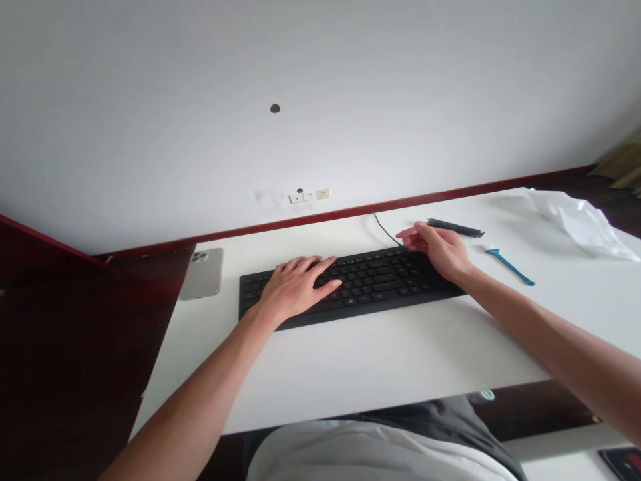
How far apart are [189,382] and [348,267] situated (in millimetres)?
314

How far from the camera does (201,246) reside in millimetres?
533

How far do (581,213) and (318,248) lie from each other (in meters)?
0.543

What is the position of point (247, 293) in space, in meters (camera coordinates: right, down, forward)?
(-0.139, 0.133, 0.384)

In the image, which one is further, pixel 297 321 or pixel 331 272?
pixel 331 272

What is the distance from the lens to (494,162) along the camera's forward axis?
143.7 centimetres

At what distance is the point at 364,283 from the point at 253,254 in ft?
0.875

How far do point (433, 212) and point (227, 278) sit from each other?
1.708ft

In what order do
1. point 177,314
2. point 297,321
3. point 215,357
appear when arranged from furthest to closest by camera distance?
point 177,314, point 297,321, point 215,357

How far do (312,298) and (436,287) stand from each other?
0.216 metres

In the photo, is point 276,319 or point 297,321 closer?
point 276,319

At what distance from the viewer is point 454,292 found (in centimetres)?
36.3

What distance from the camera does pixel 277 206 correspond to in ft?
4.442

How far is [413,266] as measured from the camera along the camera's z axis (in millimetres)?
398

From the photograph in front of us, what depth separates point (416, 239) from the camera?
39.0cm

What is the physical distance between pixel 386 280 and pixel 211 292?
1.139 feet

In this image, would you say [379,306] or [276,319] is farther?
[379,306]

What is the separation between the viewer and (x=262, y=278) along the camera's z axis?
1.342 feet

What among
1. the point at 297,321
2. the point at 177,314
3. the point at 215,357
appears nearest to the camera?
the point at 215,357

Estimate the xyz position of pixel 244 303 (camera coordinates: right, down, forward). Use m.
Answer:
(-0.138, 0.152, 0.369)

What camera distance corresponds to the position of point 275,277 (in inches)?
14.77

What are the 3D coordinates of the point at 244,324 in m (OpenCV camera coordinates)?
(-0.111, 0.162, 0.297)

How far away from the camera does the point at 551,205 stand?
0.479m
